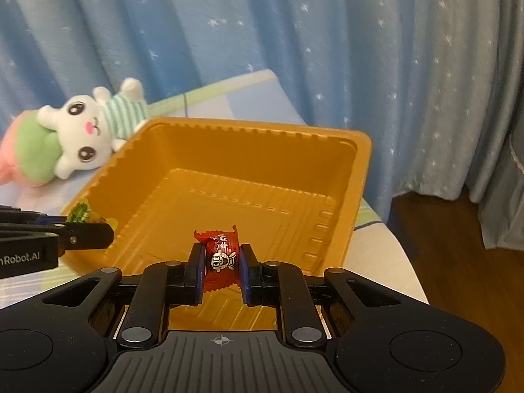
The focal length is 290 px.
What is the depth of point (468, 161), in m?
0.827
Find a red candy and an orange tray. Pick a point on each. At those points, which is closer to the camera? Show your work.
Red candy: at (222, 244), depth ≈ 13.9 cm
Orange tray: at (290, 184), depth ≈ 30.1 cm
Comparison: 13.9 < 30.1
Closer: red candy
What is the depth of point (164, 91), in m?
0.683
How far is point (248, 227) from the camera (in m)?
0.287
